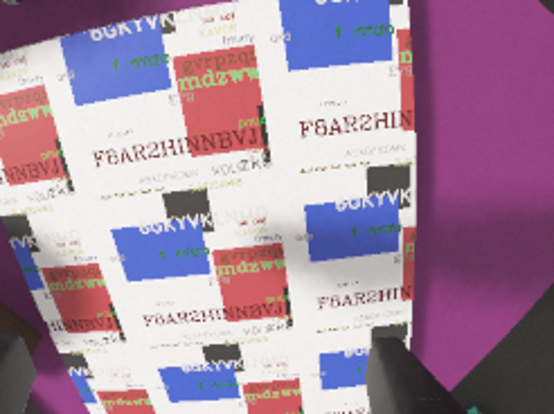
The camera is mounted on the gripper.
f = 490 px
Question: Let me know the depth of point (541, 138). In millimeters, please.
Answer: Depth: 193 millimeters.

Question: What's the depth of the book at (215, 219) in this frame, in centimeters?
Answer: 18.8 centimeters from the camera.

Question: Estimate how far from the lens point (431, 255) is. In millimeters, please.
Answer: The camera is 218 millimeters from point (431, 255).

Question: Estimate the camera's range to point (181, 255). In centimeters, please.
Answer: 19.5 centimeters.

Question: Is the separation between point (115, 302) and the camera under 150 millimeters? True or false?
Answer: false

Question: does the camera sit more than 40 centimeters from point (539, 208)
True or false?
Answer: false

